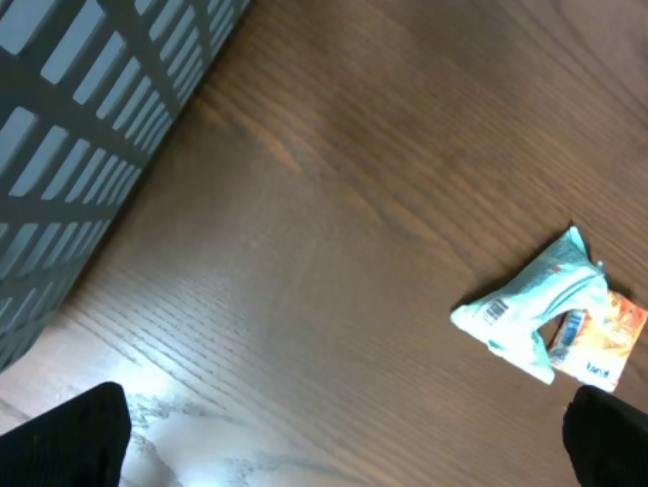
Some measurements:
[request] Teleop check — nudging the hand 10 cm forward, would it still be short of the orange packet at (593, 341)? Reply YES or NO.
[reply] YES.
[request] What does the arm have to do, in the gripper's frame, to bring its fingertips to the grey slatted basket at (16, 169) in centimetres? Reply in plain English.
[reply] It's 10 cm to the left, 3 cm up and 7 cm forward.
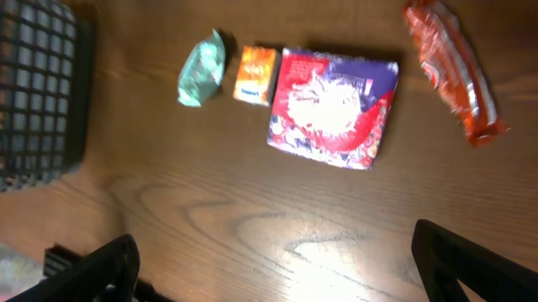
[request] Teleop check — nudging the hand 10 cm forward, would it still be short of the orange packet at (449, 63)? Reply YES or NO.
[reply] YES.
